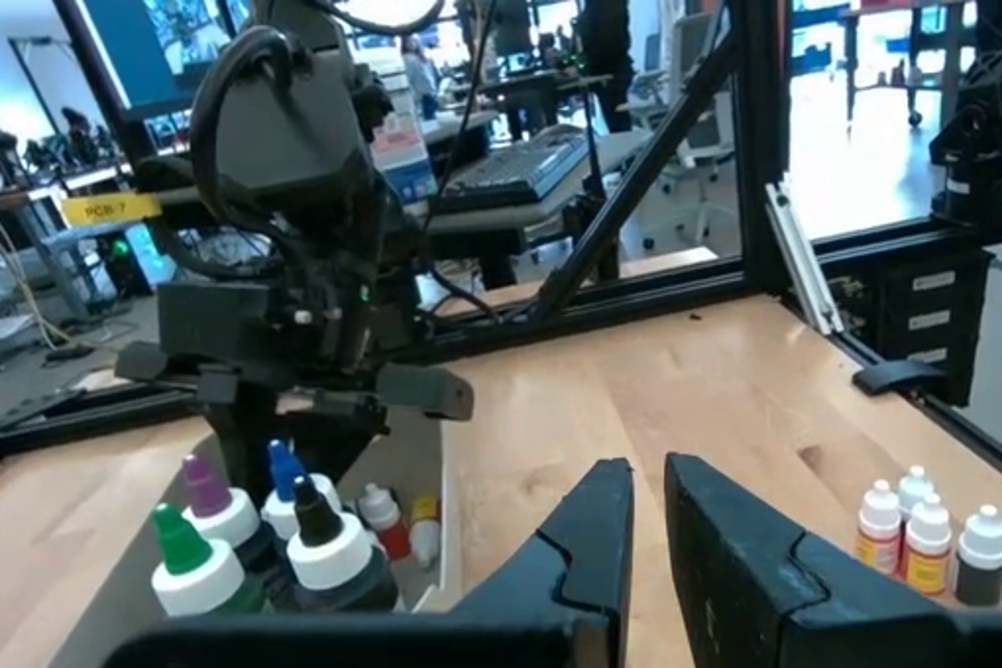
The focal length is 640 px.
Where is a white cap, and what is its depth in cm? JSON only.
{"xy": [981, 543], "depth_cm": 26.2}
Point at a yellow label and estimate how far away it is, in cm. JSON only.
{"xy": [928, 566], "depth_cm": 28.1}
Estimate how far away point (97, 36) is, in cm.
88.8
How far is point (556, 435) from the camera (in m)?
0.455
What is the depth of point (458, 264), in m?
0.866
